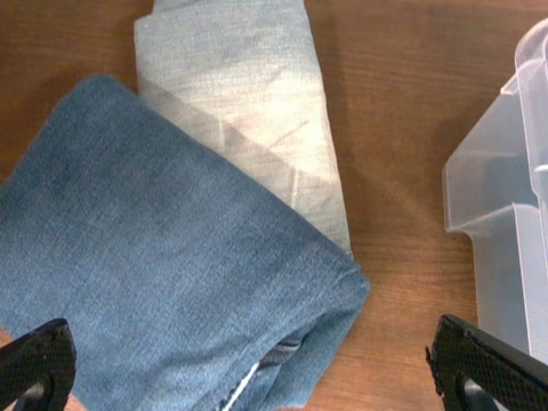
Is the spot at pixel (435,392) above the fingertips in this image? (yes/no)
No.
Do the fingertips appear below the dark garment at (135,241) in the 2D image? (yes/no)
Yes.
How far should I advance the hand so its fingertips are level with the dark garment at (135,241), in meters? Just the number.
0.123
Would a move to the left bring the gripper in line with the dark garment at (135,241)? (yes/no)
Yes.
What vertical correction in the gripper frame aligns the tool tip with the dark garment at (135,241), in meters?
0.046 down
